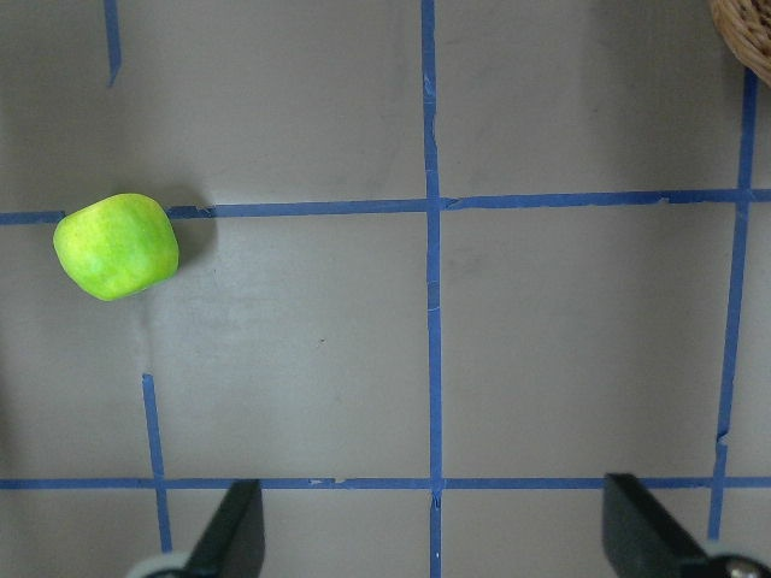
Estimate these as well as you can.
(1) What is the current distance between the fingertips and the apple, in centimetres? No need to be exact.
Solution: 32
